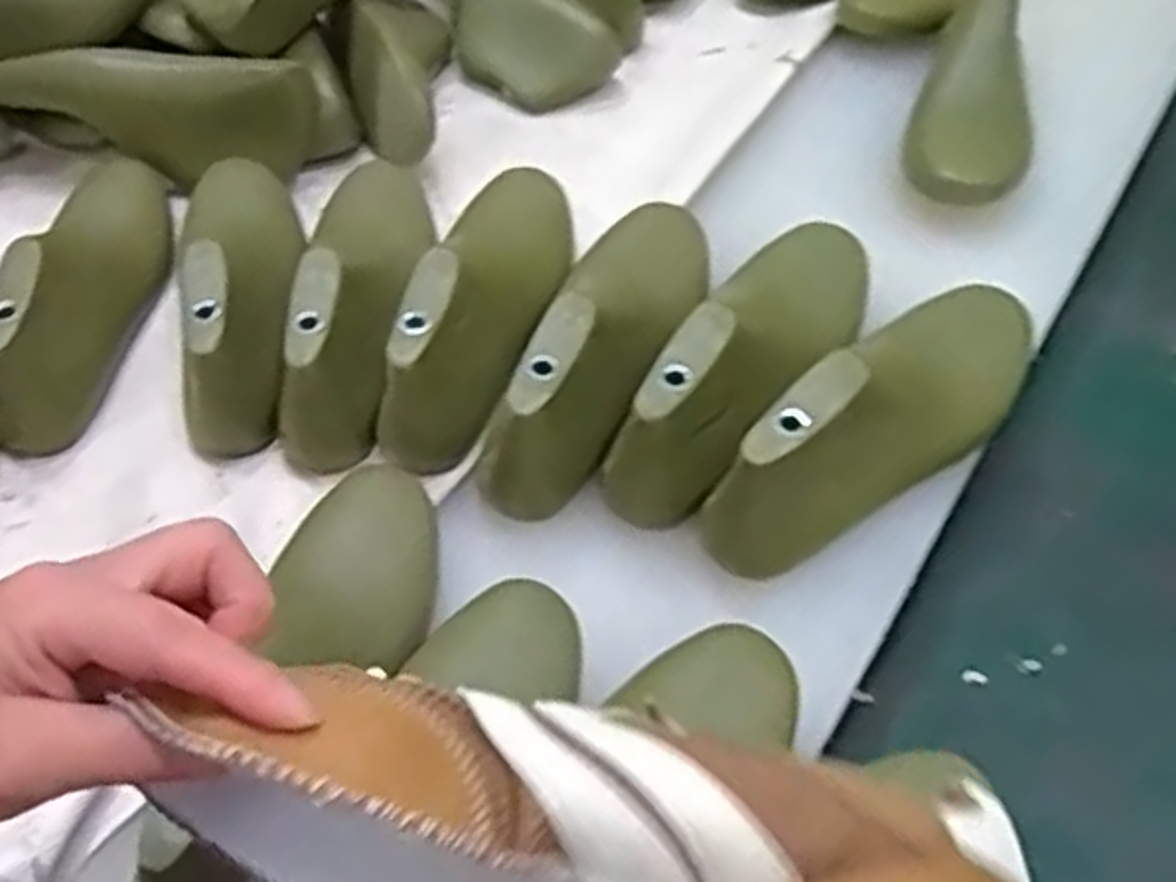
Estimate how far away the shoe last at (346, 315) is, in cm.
69.6
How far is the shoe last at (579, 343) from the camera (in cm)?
64.4
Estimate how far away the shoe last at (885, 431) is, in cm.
60.3
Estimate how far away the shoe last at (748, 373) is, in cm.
62.6
